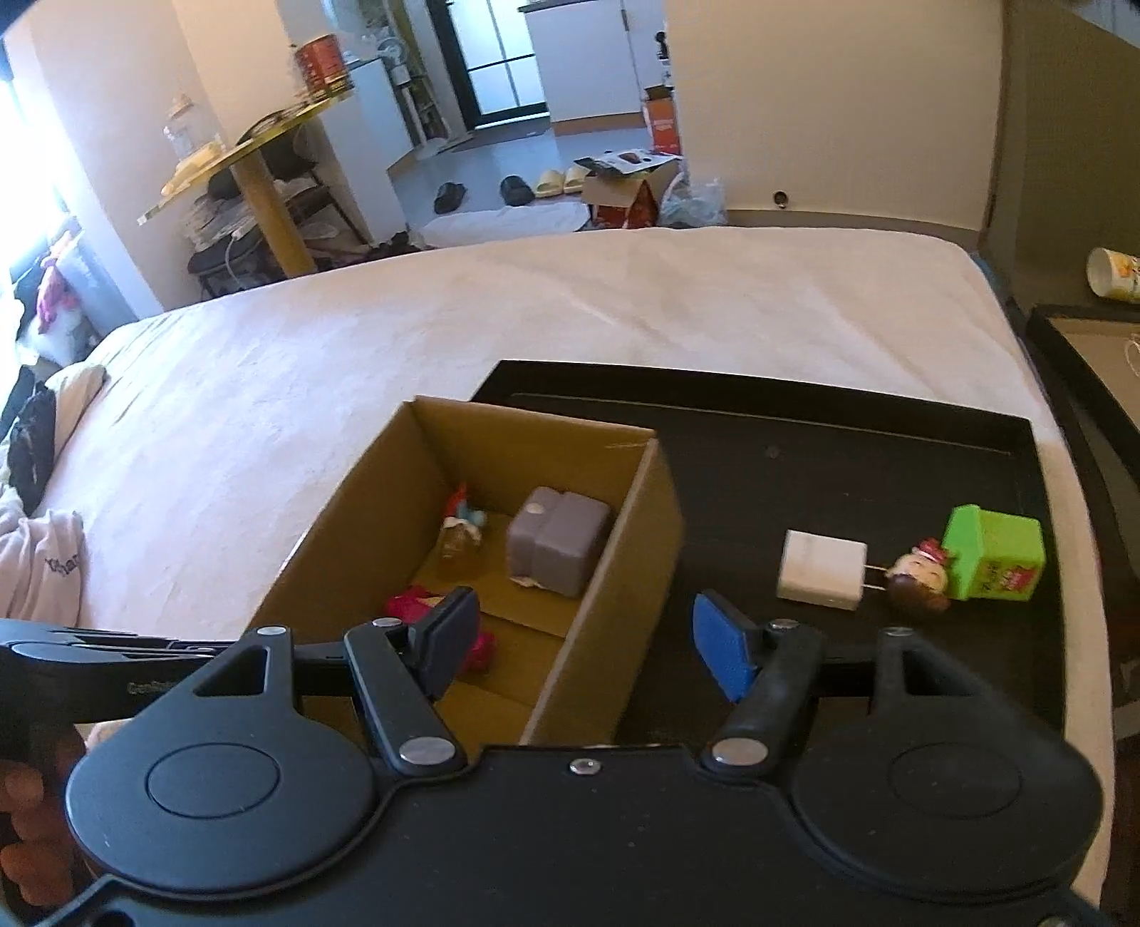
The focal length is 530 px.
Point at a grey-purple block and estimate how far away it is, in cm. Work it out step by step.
Pixel: (571, 539)
Edge pixels: (551, 589), (588, 497)
Apparent size = √((588 − 551)² + (589 − 497)²) = 99 px
Physical size ≈ 5.0 cm
Distance from the camera = focal length × physical size / apparent size = 530 × 5.0 / 99 = 26.8 cm
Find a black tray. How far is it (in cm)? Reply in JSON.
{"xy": [766, 458], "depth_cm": 31.9}
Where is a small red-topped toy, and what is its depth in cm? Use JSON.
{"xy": [916, 580], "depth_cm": 22.1}
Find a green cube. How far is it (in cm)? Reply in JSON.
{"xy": [995, 548], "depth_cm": 19.9}
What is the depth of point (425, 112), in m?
2.348
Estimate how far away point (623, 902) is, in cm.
3.6
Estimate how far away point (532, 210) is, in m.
1.568
